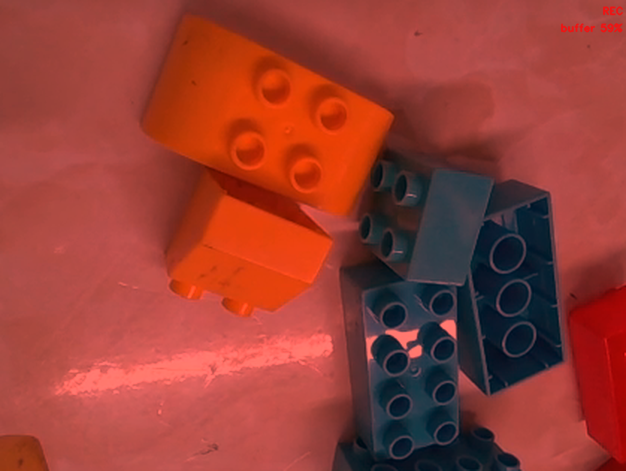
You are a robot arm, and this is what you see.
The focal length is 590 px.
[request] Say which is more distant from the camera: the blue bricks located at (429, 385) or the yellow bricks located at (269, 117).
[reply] It's the blue bricks.
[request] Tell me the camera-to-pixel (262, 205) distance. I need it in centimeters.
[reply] Around 14.4 cm.
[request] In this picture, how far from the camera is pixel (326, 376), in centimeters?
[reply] Around 19.8 cm.
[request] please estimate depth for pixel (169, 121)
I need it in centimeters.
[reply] That's 14.7 cm.
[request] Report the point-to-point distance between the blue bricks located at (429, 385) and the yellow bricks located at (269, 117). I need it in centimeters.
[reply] I'd say 9.8 cm.
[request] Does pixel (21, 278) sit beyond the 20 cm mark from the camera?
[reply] no
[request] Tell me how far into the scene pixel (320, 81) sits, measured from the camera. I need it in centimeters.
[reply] Roughly 14.8 cm.
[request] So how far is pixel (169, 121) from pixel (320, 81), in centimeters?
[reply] It comes to 3.9 cm.
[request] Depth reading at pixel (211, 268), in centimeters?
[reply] Maybe 14.8 cm.
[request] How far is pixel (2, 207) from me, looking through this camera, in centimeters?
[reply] 15.4 cm from the camera.
